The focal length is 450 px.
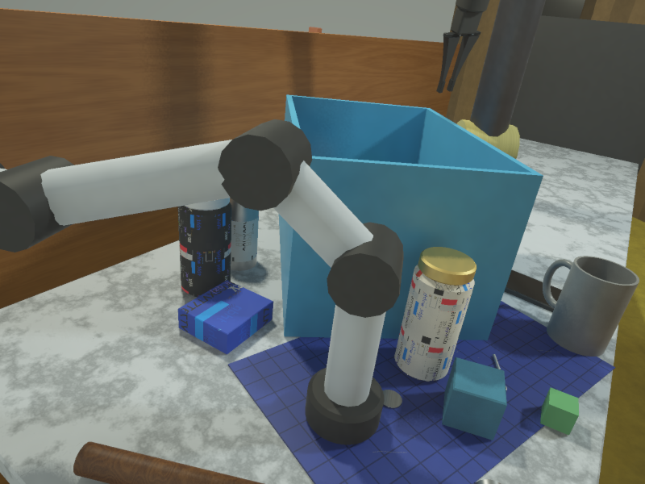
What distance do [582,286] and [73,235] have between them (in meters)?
0.734

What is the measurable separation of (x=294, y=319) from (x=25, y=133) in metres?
0.447

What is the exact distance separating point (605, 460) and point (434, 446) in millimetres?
1147

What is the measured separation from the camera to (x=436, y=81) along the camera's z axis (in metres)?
1.747

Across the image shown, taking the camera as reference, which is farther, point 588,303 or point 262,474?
point 588,303

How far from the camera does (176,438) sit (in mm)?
395

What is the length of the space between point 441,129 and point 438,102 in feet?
3.961

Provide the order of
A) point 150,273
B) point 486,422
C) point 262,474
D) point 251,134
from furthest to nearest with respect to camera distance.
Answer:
point 150,273 > point 486,422 > point 262,474 > point 251,134

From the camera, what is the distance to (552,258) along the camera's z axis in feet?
2.675

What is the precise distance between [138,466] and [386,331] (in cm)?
30.7

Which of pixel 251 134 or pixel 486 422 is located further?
pixel 486 422

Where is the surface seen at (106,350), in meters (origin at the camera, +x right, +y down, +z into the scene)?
(-0.234, 0.118, 0.484)

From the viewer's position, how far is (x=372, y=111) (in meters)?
0.793

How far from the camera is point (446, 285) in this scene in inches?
17.13

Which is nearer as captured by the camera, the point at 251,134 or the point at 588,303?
the point at 251,134

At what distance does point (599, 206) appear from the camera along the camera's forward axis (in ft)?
3.666

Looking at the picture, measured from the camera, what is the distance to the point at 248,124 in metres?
0.957

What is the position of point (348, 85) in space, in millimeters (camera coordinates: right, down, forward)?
(72, -431, 1233)

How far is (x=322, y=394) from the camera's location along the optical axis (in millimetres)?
411

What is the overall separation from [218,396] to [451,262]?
0.267m

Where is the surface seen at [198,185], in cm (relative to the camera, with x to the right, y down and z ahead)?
(-8.9, -4.1, 32.3)

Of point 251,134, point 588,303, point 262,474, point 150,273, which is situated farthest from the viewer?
point 150,273

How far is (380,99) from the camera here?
1.416 meters
